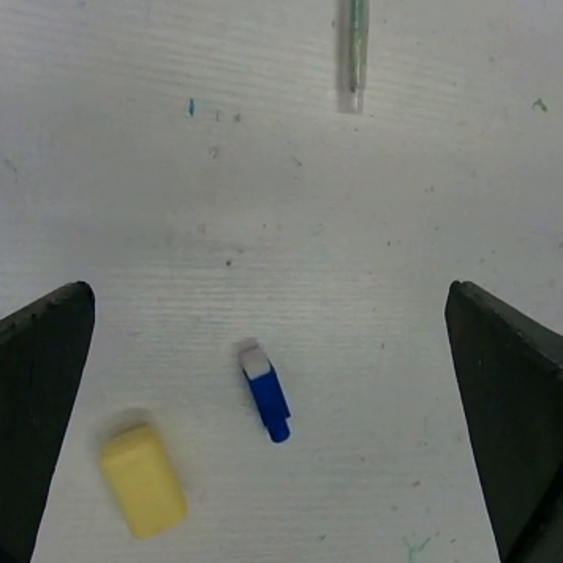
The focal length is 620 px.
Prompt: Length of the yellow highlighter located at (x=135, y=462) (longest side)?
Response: 4.3 cm

